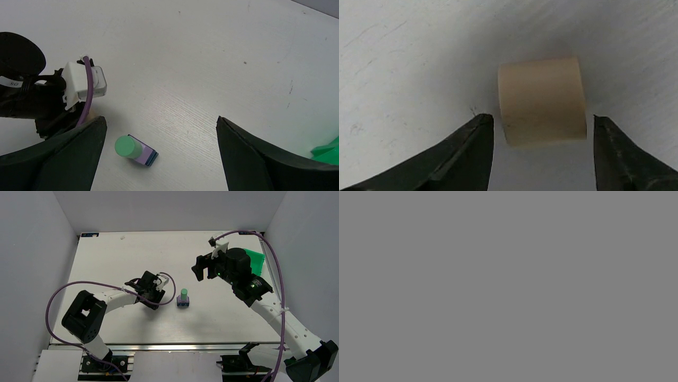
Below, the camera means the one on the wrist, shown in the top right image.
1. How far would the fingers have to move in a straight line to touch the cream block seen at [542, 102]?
Roughly 21 mm
